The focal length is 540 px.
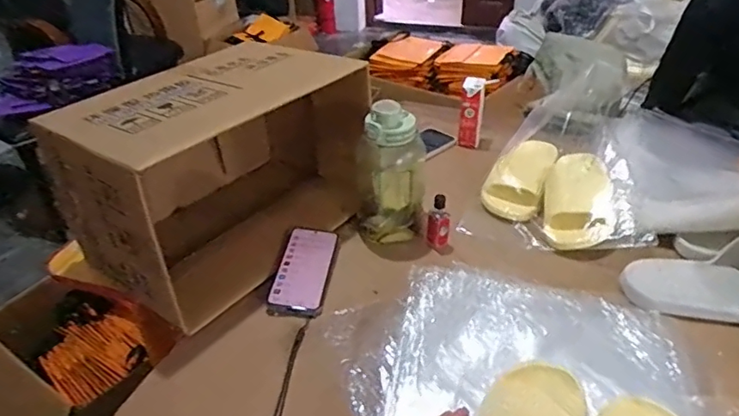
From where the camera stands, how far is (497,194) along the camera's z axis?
939mm

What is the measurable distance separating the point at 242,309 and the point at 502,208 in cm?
46.2

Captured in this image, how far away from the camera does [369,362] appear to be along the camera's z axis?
2.188ft

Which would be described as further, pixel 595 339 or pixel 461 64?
pixel 461 64

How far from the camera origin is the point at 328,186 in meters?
0.976

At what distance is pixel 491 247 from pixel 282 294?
1.157 ft

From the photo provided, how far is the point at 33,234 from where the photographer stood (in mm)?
2053

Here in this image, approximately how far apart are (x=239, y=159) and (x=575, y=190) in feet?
1.978

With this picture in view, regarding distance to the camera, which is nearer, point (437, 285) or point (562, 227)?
point (437, 285)

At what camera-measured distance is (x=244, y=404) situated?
0.683m

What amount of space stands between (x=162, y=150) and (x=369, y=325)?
0.345 meters

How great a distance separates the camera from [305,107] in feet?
3.290

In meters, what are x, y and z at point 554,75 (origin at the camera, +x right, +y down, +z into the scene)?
(0.539, -0.387, 1.561)

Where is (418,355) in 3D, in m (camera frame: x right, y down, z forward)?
(0.059, 0.178, 0.648)

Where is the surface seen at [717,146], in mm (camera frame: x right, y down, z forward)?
(717, -127, 1106)

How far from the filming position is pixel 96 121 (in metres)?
0.706

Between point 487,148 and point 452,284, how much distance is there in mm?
496

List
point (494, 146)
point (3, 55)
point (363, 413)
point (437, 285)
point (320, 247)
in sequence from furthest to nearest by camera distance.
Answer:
point (3, 55) → point (494, 146) → point (320, 247) → point (437, 285) → point (363, 413)

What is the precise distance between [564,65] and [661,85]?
0.880ft

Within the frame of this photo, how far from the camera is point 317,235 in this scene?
85.8cm

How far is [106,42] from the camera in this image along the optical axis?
1.996 m

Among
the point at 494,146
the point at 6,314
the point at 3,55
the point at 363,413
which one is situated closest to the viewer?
the point at 363,413

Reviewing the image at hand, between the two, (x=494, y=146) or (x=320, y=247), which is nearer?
(x=320, y=247)
